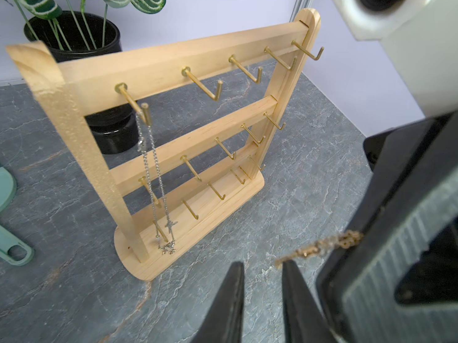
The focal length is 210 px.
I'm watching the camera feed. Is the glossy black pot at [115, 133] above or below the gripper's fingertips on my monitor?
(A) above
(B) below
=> (A)
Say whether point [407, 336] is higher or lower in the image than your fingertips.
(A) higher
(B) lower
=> (B)
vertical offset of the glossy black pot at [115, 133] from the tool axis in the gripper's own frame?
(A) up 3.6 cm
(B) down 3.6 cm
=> (B)
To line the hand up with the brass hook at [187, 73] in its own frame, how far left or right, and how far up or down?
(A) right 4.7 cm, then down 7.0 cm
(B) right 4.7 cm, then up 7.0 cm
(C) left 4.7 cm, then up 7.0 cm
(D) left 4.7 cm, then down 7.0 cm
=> (C)
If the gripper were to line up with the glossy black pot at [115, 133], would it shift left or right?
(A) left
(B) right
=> (A)
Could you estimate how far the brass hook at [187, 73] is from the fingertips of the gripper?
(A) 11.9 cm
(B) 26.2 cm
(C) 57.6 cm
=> (A)
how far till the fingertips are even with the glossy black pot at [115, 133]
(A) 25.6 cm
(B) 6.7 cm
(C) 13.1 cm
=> (A)
